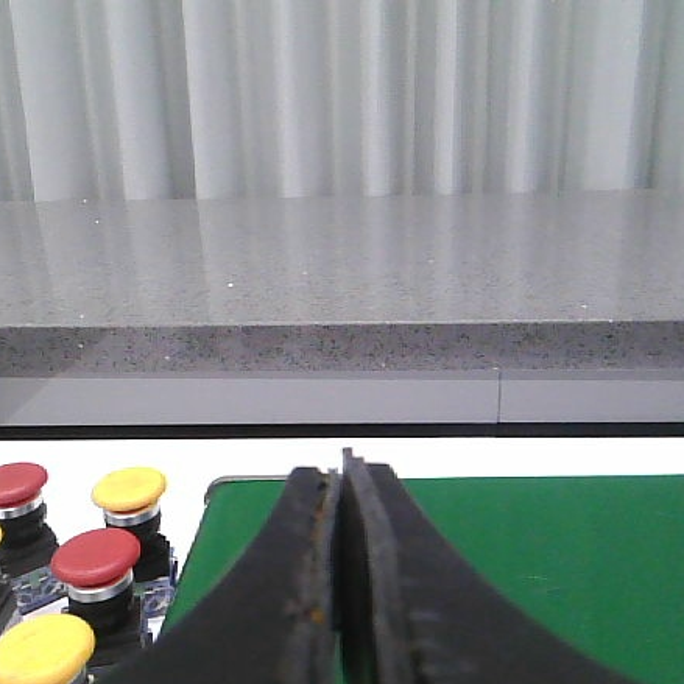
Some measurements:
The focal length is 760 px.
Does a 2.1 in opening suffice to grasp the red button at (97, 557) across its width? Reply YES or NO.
YES

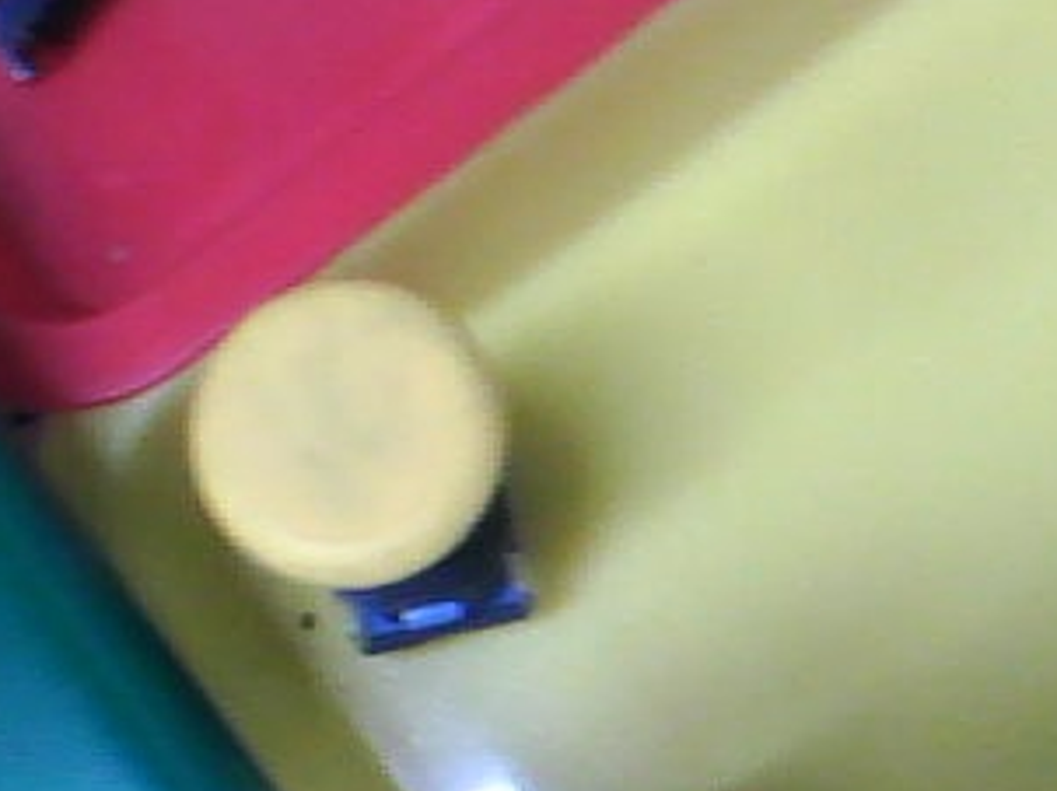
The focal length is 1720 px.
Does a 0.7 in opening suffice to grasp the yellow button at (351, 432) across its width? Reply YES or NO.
NO

